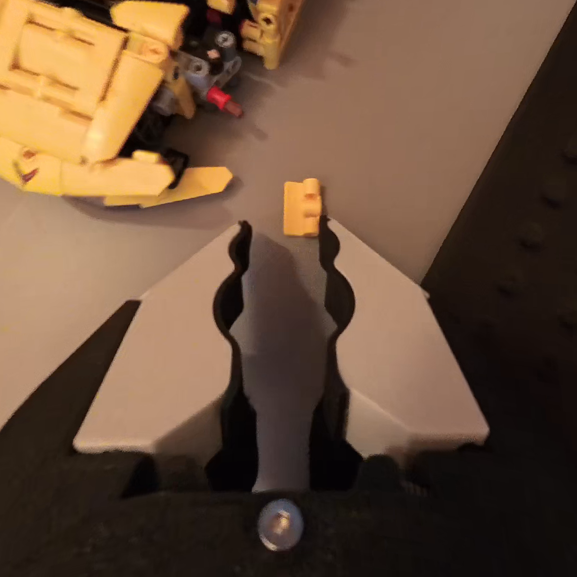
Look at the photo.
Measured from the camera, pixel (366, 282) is 101 millimeters away.
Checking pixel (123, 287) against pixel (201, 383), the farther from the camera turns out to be pixel (123, 287).
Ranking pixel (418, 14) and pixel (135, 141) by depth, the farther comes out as pixel (418, 14).
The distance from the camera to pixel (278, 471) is 155 millimeters.
